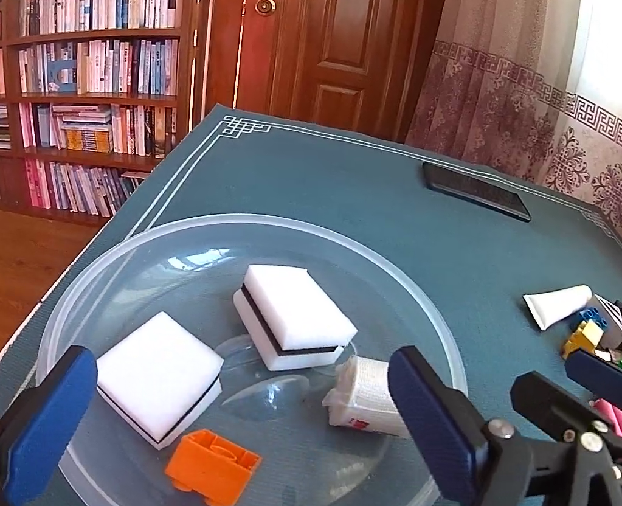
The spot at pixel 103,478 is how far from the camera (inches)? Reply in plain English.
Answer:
Measured from the camera, the spot at pixel 103,478 is 4 inches away.
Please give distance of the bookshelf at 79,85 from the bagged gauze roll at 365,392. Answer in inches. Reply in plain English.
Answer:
The vector from the bookshelf at 79,85 to the bagged gauze roll at 365,392 has a length of 57 inches.
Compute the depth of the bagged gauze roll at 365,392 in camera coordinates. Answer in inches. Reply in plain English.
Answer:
The distance from the camera to the bagged gauze roll at 365,392 is 7 inches.
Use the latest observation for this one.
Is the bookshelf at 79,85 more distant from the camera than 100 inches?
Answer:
No
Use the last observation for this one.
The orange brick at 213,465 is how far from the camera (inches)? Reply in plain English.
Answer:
The distance between the lens and the orange brick at 213,465 is 5 inches.
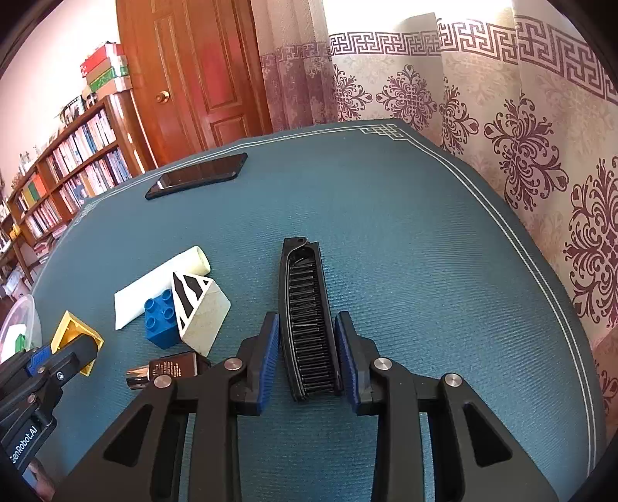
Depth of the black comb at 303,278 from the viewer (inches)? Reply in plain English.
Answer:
The distance from the camera to the black comb at 303,278 is 5 inches.
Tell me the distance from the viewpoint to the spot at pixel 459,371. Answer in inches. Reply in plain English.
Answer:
Measured from the camera, the spot at pixel 459,371 is 4 inches away.
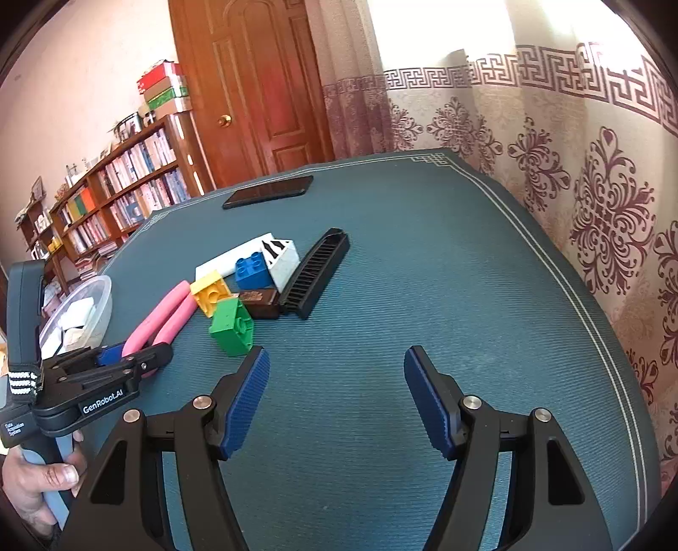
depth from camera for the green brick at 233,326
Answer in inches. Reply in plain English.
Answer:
Measured from the camera, the green brick at 233,326 is 7 inches away.
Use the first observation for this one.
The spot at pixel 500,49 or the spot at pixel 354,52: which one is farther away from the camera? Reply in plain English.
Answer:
Of the pair the spot at pixel 500,49 and the spot at pixel 354,52, the one farther out is the spot at pixel 354,52.
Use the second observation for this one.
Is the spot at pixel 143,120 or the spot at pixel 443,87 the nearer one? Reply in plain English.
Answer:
Weighing the spot at pixel 143,120 against the spot at pixel 443,87 for camera distance, the nearer is the spot at pixel 443,87.
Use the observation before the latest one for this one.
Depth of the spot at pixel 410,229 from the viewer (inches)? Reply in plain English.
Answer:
The spot at pixel 410,229 sits 7 inches from the camera.
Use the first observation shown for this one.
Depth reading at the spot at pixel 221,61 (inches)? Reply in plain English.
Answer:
The distance between the lens and the spot at pixel 221,61 is 49 inches.
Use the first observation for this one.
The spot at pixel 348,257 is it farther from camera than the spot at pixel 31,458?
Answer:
Yes
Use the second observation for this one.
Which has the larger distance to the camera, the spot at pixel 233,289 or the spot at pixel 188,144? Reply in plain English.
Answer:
Of the spot at pixel 233,289 and the spot at pixel 188,144, the one sitting further away is the spot at pixel 188,144.
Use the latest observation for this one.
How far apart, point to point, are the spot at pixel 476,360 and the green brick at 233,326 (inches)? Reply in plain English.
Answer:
A string stretched from the spot at pixel 476,360 to the green brick at 233,326 would measure 6 inches.
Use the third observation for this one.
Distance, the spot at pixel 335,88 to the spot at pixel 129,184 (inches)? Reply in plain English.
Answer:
The spot at pixel 129,184 lies at a distance from the spot at pixel 335,88 of about 53 inches.
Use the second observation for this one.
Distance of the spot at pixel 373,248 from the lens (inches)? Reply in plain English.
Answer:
The camera's distance to the spot at pixel 373,248 comes out to 7 inches.
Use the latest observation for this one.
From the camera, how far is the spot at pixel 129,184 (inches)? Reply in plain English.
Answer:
The distance from the camera to the spot at pixel 129,184 is 45 inches.
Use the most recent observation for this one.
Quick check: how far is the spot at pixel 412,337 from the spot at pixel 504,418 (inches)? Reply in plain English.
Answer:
The direct distance between the spot at pixel 412,337 and the spot at pixel 504,418 works out to 4 inches.
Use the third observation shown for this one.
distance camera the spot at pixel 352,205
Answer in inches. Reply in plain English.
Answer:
The spot at pixel 352,205 is at a depth of 13 inches.
